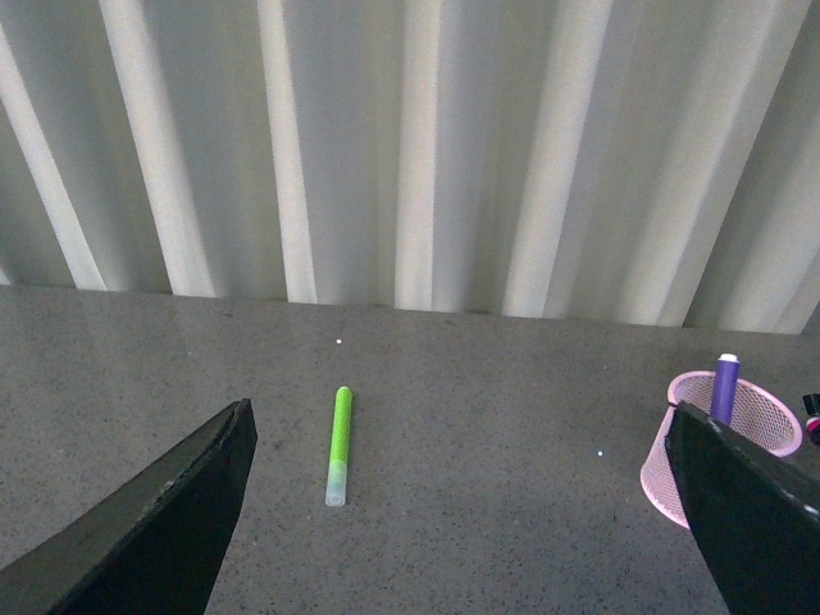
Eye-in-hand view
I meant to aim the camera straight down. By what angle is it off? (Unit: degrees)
Roughly 60 degrees
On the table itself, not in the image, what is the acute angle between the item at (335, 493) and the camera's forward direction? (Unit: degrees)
Roughly 4 degrees
